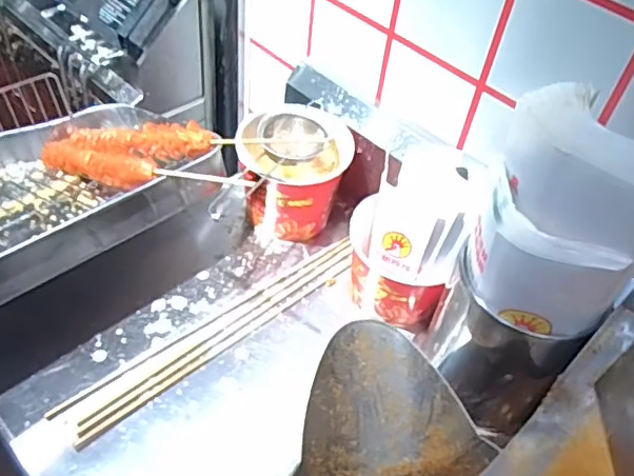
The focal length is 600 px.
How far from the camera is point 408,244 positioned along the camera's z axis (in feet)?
1.897

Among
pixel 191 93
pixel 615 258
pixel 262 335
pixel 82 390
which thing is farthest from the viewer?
pixel 191 93

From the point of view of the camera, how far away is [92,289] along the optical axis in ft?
2.499

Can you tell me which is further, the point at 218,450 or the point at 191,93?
the point at 191,93

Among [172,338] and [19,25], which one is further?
[19,25]

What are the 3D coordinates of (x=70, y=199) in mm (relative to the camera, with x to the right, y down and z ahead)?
(-264, -41, 646)

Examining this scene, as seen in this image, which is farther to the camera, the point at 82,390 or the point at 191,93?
the point at 191,93

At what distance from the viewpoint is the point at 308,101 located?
0.724 m

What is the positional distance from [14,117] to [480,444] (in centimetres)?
60.9

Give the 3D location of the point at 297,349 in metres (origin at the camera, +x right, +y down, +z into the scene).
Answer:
(-0.020, 0.114, 0.620)

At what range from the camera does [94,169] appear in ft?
2.076

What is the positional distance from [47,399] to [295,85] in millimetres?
438

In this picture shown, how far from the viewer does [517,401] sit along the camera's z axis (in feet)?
1.834

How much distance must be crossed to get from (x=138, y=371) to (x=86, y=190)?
0.211 metres

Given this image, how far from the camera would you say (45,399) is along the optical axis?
0.550 meters

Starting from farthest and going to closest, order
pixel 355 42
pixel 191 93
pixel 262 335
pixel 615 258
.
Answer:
pixel 191 93 > pixel 355 42 > pixel 262 335 > pixel 615 258

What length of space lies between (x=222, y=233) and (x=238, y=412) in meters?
0.215

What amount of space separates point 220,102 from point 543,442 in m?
0.663

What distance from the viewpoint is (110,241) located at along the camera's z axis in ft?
1.821

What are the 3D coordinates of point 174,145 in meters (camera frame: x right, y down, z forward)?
(-0.149, -0.097, 0.633)

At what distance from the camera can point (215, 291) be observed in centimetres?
64.9

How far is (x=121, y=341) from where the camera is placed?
1.957 ft

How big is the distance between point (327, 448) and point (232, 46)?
57.9cm
